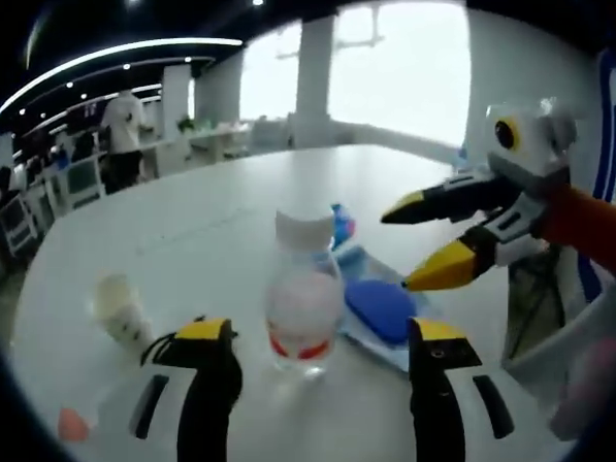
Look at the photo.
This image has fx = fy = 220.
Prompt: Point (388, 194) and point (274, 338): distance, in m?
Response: Approximately 0.629 meters

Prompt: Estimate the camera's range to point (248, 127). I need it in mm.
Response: Approximately 3071 millimeters

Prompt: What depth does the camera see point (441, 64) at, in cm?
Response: Approximately 139.5 centimeters

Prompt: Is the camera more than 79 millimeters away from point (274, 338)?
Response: Yes

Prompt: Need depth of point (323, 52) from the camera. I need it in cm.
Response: Approximately 225.9 centimeters

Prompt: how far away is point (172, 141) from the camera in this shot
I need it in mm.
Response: Approximately 2366 millimeters

